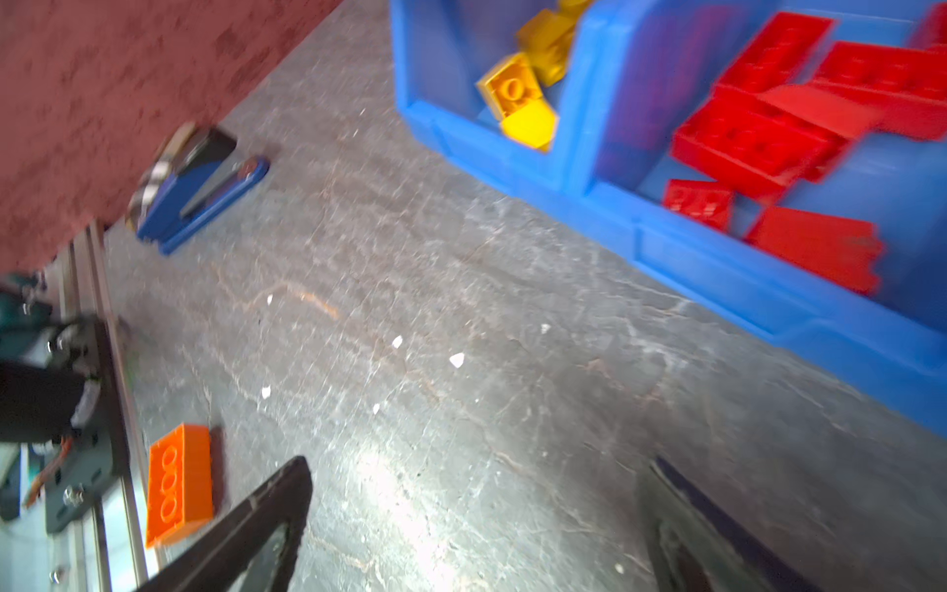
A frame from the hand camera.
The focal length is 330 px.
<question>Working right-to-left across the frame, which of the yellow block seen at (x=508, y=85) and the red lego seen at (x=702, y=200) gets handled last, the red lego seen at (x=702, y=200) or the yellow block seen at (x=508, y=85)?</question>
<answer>the yellow block</answer>
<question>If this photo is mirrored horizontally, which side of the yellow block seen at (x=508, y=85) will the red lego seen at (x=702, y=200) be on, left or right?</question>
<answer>left</answer>
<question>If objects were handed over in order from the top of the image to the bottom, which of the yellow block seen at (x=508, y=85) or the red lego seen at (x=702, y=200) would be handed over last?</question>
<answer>the red lego</answer>
